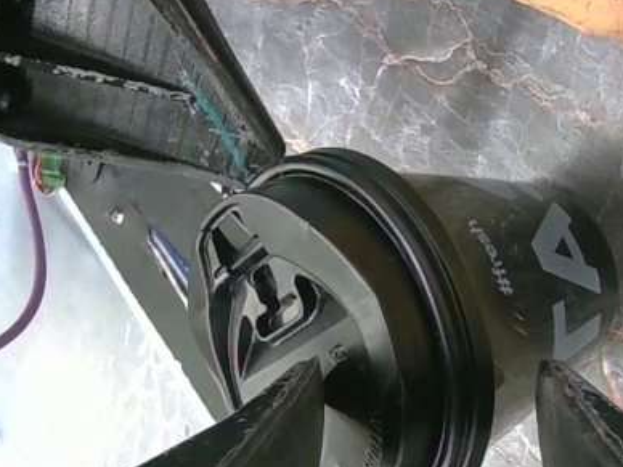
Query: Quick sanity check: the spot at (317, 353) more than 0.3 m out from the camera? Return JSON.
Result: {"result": false}
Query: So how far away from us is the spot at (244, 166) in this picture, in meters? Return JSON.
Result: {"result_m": 0.213}
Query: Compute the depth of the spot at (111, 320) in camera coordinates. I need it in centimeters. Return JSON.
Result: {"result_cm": 47.8}
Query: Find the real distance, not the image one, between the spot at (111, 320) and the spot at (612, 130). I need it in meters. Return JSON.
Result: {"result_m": 0.364}
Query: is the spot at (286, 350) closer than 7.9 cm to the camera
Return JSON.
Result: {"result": false}
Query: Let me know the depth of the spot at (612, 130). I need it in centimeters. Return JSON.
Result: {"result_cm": 20.0}
